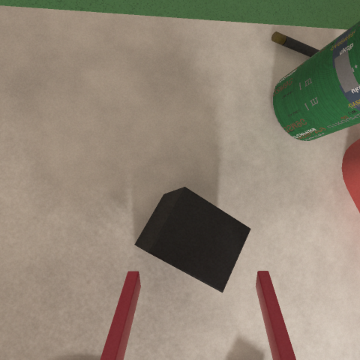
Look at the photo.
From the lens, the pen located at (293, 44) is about 25 centimeters away.
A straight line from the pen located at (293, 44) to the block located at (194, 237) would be 22 centimeters long.
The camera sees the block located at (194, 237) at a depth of 15 centimeters.
